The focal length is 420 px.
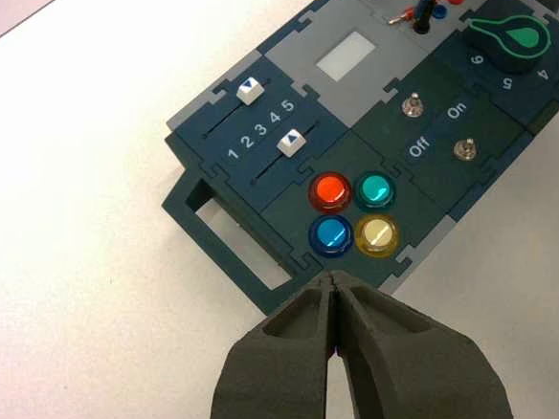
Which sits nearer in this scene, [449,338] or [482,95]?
[449,338]

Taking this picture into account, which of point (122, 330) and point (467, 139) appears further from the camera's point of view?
point (122, 330)

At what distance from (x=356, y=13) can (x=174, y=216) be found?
0.23 meters

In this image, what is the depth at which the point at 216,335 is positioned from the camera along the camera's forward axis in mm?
372

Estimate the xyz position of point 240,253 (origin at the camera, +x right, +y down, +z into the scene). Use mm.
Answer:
(-36, 41, 392)

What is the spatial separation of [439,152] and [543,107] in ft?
0.31

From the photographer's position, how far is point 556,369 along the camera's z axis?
34.3cm

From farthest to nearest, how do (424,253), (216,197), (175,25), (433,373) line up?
(175,25)
(216,197)
(424,253)
(433,373)

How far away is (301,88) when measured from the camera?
0.34m

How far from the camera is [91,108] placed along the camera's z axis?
447mm

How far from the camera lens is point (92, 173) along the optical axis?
42.6 cm

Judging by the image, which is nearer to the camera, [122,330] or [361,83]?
[361,83]

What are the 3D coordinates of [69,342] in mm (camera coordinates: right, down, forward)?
(-187, 120, 378)

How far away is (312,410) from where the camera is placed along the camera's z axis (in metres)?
0.07

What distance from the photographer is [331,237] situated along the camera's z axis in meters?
0.29

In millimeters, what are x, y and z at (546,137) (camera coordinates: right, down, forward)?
(272, -74, 407)

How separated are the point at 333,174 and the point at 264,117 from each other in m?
0.07

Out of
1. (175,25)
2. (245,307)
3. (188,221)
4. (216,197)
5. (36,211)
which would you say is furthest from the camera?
(175,25)

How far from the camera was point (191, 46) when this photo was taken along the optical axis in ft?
1.52

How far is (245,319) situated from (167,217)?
12.4 cm

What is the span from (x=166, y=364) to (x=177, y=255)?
9.7 cm

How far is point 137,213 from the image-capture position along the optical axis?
41.0 centimetres

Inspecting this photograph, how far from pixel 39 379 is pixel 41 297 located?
0.07 m
